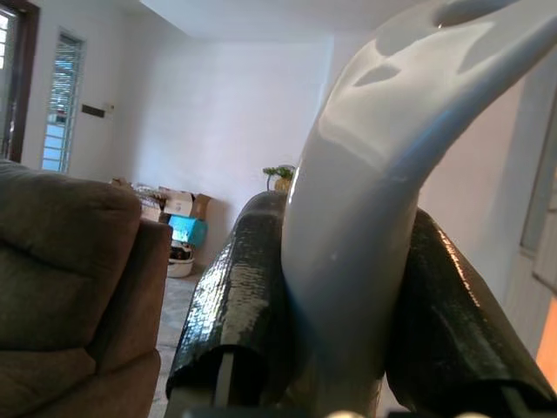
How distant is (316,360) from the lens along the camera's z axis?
6.3 cm

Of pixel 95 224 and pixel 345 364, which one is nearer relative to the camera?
pixel 345 364

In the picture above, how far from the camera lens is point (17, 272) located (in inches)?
34.02

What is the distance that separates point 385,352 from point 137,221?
971mm

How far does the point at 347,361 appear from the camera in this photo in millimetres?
62

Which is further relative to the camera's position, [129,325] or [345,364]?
[129,325]

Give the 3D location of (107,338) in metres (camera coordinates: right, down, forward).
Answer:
(-0.431, 0.339, 0.886)

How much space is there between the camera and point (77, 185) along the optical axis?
2.982ft

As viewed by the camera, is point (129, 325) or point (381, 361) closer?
point (381, 361)

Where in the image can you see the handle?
(357, 209)

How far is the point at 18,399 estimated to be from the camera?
0.755m

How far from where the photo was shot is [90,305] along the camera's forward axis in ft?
2.763

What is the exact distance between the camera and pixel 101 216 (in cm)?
87.0

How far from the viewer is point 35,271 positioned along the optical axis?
0.853 m

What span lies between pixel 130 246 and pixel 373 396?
94.2cm

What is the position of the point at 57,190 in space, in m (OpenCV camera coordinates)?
(-0.560, -0.034, 0.890)

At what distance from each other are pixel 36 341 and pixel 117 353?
0.589 ft

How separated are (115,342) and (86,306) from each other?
5.13 inches
